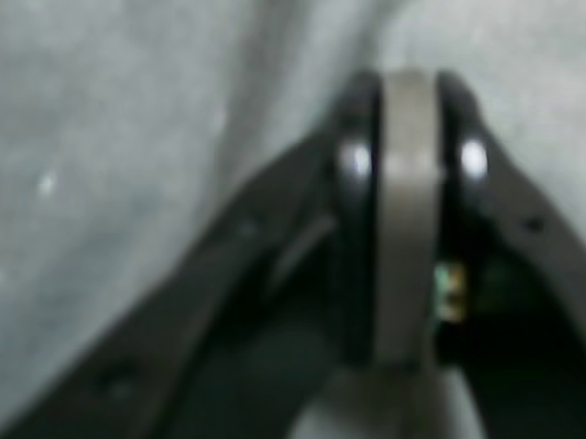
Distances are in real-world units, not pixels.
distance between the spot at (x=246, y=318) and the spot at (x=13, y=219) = 8.2 cm
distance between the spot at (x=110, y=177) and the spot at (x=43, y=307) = 2.8 cm
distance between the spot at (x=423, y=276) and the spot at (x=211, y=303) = 3.7 cm
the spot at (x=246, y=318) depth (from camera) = 8.1 cm
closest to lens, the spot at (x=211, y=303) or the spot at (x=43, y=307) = the spot at (x=211, y=303)
